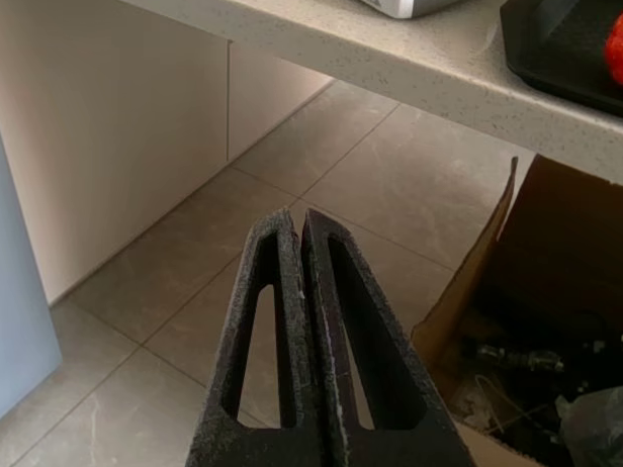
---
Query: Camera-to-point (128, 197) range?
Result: 1.32 m.
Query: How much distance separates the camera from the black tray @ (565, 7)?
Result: 0.61 m.
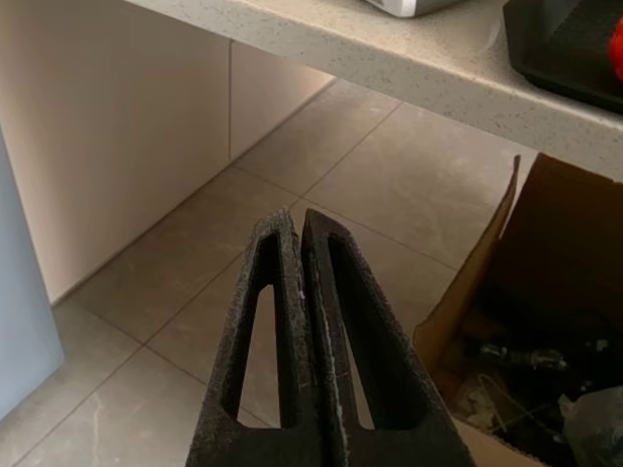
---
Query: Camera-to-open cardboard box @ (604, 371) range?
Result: 1.24 m.
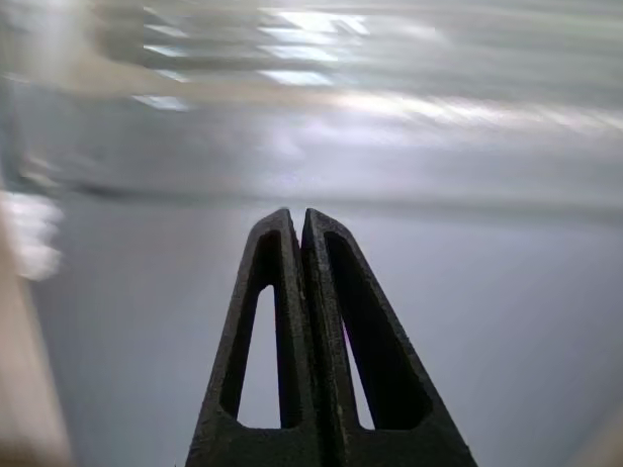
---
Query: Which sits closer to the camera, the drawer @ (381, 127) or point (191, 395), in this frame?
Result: The drawer @ (381, 127).
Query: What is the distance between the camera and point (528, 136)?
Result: 0.46 m.
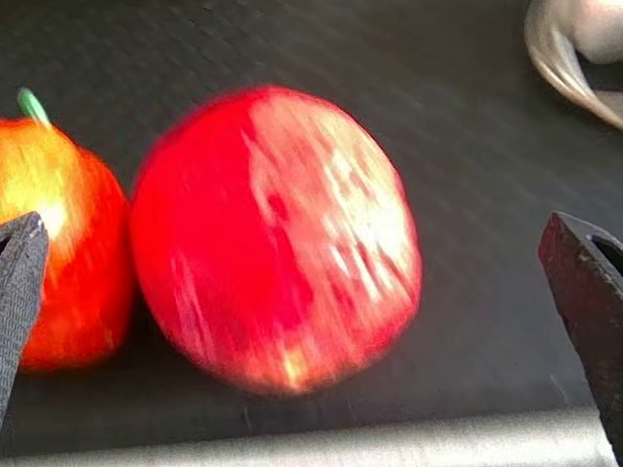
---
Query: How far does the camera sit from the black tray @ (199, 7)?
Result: 0.29 m.
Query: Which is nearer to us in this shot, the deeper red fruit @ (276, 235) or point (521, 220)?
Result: The deeper red fruit @ (276, 235).
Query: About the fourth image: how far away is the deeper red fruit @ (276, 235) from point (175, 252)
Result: 0.03 m.
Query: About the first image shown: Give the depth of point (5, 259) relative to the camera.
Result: 0.97 m.
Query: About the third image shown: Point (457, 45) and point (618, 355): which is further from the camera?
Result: Point (618, 355).
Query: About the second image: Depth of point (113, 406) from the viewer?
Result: 1.21 m.
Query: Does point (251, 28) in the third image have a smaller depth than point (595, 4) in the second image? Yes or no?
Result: Yes.
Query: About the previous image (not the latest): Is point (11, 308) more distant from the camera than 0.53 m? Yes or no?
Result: Yes.
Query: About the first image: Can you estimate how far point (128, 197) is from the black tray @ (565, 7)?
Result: 0.94 m.
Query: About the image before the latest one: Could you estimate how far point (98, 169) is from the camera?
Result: 0.45 m.
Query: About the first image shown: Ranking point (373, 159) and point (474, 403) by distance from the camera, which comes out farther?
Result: Point (373, 159).
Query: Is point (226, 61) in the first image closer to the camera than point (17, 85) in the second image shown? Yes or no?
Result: No.
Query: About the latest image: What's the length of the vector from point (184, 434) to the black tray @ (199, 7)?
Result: 0.18 m.
